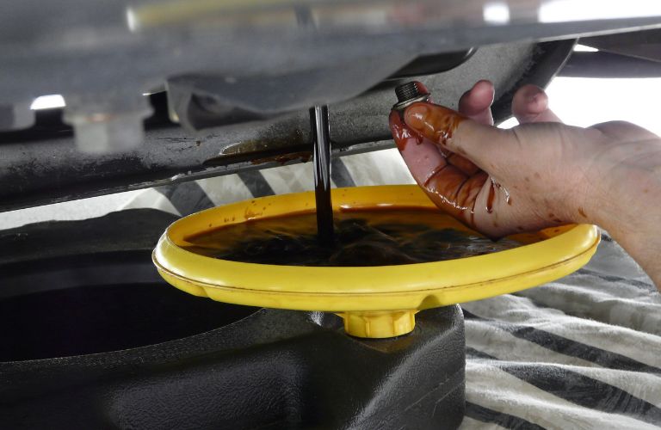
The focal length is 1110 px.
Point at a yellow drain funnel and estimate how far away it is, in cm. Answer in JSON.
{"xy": [366, 285], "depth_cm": 69.2}
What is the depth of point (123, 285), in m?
0.98
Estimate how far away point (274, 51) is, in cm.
50.6
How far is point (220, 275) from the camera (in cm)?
71.8
